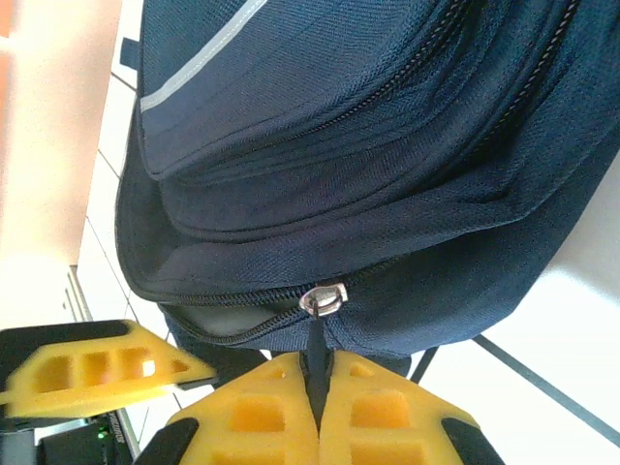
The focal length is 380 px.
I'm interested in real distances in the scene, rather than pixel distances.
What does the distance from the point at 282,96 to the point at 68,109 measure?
1.684ft

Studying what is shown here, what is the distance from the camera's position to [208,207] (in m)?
0.131

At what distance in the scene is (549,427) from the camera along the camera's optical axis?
119mm

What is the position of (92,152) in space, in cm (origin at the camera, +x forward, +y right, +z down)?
(53.5, -30.6, -11.9)

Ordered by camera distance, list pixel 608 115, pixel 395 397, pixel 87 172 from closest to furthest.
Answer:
pixel 395 397 < pixel 608 115 < pixel 87 172

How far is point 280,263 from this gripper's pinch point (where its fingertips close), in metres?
0.031

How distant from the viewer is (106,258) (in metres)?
0.471

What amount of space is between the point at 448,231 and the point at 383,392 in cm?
4.4

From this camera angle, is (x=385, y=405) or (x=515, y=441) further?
(x=515, y=441)

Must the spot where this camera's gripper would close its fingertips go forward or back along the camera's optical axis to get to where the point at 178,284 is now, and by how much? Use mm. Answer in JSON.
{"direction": "forward", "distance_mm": 33}

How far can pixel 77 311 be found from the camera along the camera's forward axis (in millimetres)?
548

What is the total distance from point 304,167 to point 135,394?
9.5cm

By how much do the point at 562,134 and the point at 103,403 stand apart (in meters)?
0.157

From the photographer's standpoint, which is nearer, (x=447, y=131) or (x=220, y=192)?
(x=447, y=131)

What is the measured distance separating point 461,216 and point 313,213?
39 millimetres

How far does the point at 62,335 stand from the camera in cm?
12.5

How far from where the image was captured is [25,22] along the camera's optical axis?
442 millimetres

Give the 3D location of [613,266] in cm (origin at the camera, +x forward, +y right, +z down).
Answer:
(10.9, 8.7, 0.9)

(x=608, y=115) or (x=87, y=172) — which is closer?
(x=608, y=115)

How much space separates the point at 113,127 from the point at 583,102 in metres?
0.490

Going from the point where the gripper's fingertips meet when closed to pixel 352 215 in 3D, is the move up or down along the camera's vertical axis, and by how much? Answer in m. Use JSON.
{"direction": "up", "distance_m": 0.040}

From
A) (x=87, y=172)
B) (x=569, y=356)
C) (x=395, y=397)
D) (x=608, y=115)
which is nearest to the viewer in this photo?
(x=395, y=397)

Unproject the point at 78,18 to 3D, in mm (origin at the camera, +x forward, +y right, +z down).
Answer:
(462, -281, -265)

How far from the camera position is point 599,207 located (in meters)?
0.112

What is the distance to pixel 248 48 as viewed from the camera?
116mm

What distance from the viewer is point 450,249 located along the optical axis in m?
0.114

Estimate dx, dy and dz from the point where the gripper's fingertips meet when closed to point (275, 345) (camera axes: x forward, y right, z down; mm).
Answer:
(29, -13, 0)
